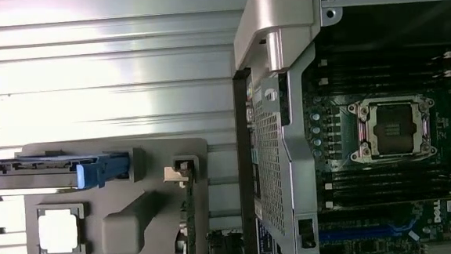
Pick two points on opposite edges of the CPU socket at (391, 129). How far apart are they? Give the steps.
Physical span: about 8.2 cm
Edge pixels: (358, 131), (429, 127)
Span in the image = sqrt((429 - 358)^2 + (131 - 127)^2) = 71 px
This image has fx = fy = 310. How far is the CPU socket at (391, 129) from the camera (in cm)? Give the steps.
Distance from the camera = focal length * physical span / span in the image = 310 * 8.2 / 71 = 35.8 cm
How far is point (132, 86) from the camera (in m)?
0.365
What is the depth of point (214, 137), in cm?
36.7
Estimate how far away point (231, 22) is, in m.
0.362
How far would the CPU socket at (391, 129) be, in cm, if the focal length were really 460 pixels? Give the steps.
Distance from the camera = focal length * physical span / span in the image = 460 * 8.2 / 71 = 53.1 cm
